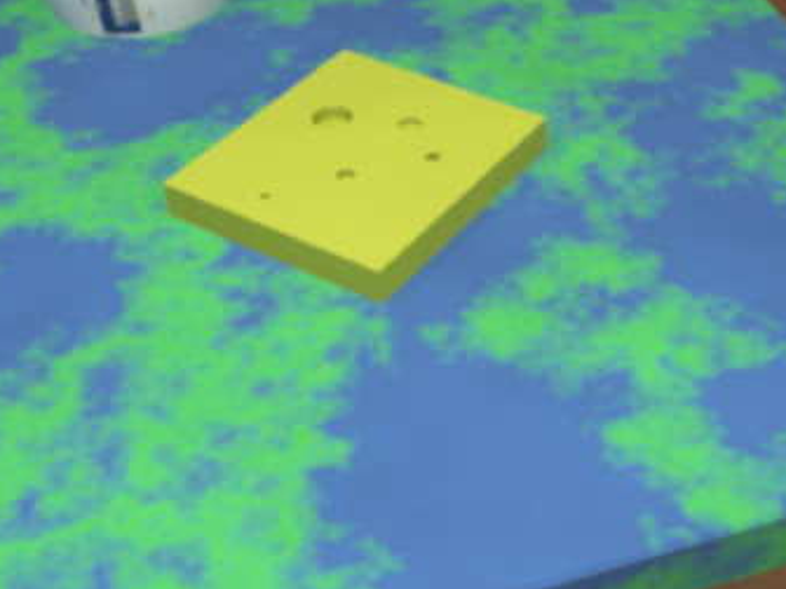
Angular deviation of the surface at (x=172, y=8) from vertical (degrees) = 9
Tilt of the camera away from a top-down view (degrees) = 50
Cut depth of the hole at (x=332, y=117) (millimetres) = 6
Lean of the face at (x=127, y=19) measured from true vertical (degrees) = 10
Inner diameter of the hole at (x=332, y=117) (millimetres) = 18
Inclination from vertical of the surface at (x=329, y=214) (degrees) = 90
